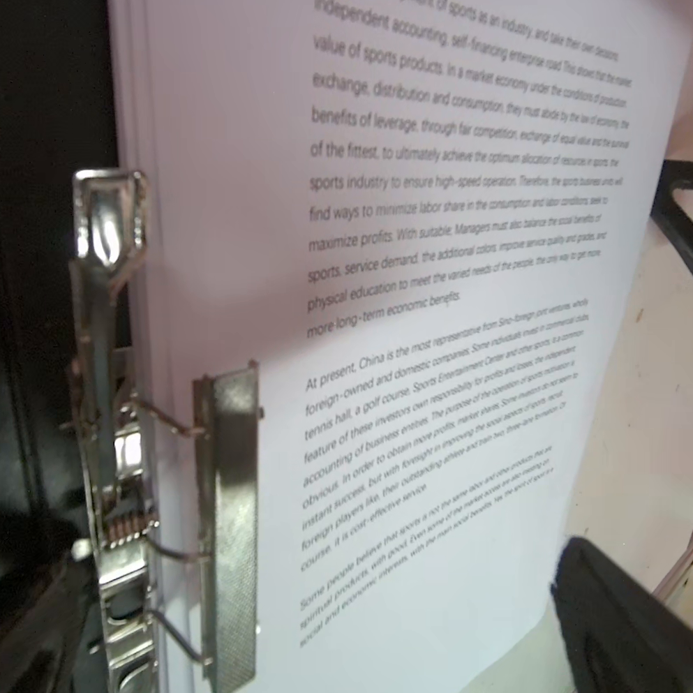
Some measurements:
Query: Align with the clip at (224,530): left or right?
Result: left
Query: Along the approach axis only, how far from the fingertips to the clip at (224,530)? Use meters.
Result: 0.011 meters
